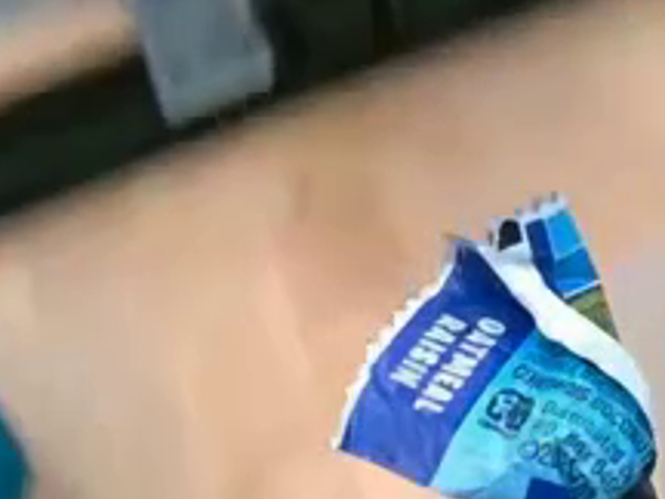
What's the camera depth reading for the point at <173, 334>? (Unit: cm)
about 38.0 cm
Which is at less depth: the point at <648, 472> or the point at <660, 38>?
the point at <648, 472>
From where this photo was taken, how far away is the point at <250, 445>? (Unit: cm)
about 33.1 cm
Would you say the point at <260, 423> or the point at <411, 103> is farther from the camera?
the point at <411, 103>
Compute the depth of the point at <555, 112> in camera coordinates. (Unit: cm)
about 40.9 cm
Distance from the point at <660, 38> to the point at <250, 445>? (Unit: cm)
about 24.8 cm
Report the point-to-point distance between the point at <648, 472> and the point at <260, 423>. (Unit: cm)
about 24.5 cm
